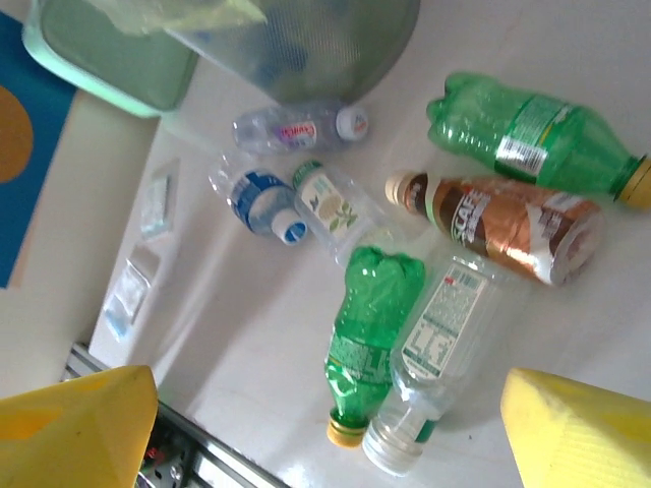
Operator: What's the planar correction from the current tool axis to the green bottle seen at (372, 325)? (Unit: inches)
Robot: right by 1.3 inches, down by 4.6 inches
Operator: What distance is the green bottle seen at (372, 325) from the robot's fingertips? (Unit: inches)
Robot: 8.2 inches
